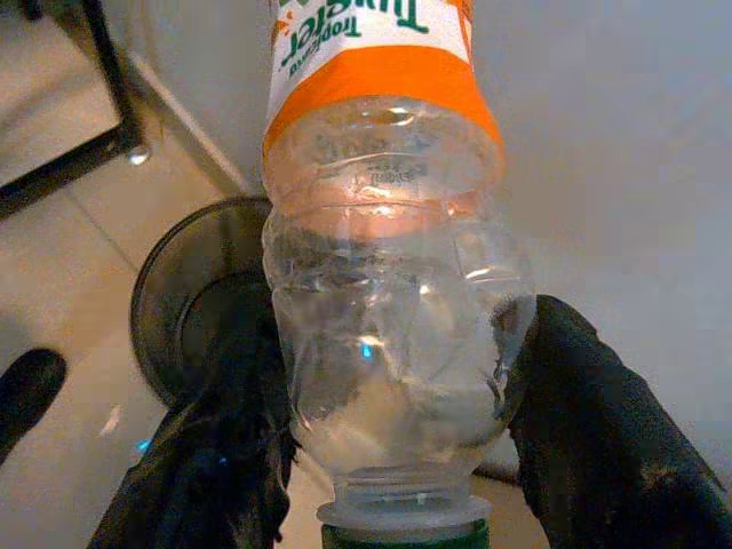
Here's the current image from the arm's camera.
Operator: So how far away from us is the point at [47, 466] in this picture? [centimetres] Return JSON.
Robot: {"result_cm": 59.3}
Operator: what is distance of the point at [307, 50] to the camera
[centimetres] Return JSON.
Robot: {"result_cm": 8.4}
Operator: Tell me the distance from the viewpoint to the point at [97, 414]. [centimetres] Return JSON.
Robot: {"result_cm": 61.4}
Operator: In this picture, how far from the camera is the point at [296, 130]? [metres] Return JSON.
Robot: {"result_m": 0.081}
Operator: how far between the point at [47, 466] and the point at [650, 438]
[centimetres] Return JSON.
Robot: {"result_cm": 73.3}
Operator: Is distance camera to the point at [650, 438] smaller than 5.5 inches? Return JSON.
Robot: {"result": true}
